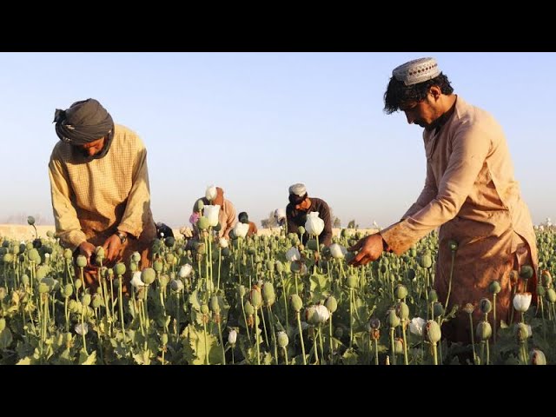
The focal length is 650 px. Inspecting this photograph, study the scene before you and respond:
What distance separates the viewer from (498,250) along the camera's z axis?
10.9 ft

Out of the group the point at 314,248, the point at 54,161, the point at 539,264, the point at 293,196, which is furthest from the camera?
the point at 293,196

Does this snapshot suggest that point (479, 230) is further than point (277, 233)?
No

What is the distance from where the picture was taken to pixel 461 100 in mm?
3359

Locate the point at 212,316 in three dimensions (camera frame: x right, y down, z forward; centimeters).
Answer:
(-32, 52, 315)

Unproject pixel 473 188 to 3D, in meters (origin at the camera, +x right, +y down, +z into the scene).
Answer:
(0.98, -0.10, 3.25)

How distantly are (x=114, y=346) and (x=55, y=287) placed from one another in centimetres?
77

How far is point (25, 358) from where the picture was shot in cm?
306

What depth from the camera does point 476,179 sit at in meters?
3.23

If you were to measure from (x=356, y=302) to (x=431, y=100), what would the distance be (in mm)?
1158

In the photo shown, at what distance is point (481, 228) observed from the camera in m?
3.34

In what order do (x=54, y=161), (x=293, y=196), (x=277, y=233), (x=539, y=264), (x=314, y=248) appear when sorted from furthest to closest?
1. (x=277, y=233)
2. (x=293, y=196)
3. (x=539, y=264)
4. (x=54, y=161)
5. (x=314, y=248)

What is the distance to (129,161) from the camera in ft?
14.3

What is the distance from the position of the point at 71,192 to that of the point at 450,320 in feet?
8.70

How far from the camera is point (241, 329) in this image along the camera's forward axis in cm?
391

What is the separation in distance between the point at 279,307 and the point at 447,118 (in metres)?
1.55

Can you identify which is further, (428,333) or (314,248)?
(314,248)

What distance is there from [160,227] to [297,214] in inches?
90.1

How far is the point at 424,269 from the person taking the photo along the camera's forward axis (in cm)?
471

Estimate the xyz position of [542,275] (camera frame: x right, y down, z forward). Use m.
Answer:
(1.39, 0.35, 3.41)

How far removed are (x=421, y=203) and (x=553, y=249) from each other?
4288 mm

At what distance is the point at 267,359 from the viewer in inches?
120

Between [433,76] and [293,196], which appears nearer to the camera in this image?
[433,76]
